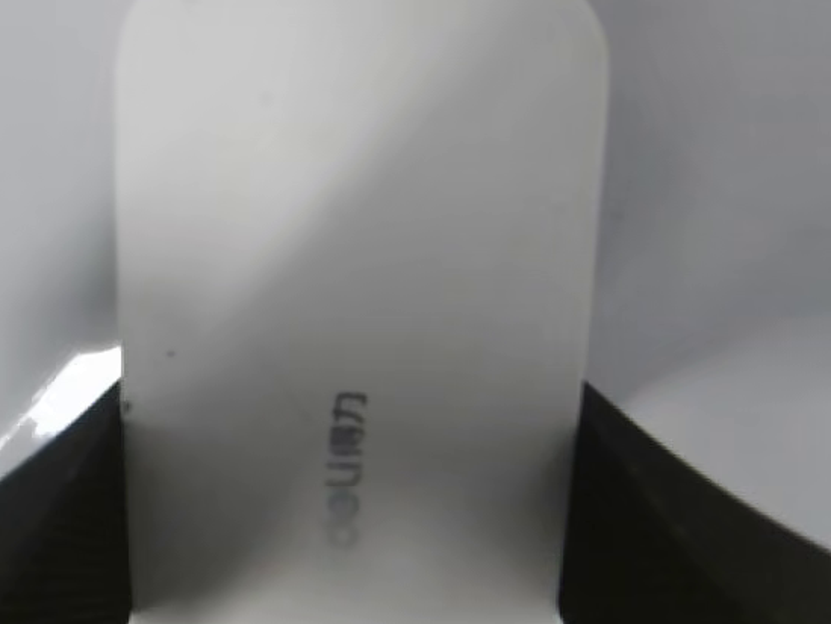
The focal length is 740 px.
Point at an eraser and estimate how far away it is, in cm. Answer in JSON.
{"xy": [356, 308], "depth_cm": 9.3}
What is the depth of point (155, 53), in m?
0.088
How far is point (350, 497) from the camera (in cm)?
9.7
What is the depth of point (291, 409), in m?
0.095
